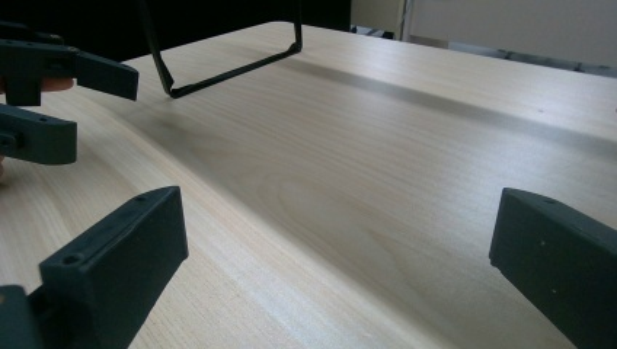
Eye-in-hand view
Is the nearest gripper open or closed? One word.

Open

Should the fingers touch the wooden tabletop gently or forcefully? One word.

Gently

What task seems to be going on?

No clear task; grippers over a bare table

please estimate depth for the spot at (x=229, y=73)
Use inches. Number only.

12.1

